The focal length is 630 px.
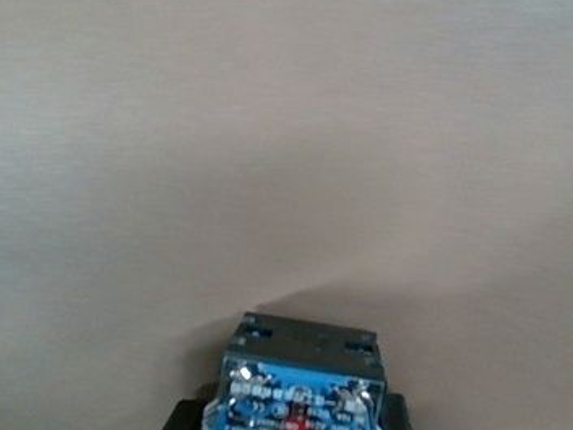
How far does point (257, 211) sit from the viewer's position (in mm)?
150

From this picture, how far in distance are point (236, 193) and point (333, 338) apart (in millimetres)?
41

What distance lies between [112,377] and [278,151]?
2.75 inches

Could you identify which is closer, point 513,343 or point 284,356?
point 284,356

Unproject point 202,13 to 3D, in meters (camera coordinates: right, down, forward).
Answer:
(-0.019, -0.045, 0.142)

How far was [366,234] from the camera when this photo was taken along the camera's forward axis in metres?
0.15

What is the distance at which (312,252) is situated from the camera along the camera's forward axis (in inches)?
5.98

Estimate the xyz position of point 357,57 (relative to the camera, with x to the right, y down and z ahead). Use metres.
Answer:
(0.016, -0.036, 0.142)

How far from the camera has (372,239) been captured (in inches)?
5.94

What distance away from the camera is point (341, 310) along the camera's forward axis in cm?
15.5

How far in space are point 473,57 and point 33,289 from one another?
0.12 meters

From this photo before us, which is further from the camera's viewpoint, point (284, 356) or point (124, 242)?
point (124, 242)

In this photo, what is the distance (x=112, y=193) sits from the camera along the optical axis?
0.495ft

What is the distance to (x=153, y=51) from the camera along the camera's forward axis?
0.472 ft

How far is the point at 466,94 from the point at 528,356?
2.65 inches

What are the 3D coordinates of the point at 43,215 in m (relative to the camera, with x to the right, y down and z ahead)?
(-0.057, 0.000, 0.153)

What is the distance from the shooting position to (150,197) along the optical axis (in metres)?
0.15

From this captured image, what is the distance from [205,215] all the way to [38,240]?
0.133ft

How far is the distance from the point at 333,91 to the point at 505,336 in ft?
0.24

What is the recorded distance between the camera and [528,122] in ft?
0.47
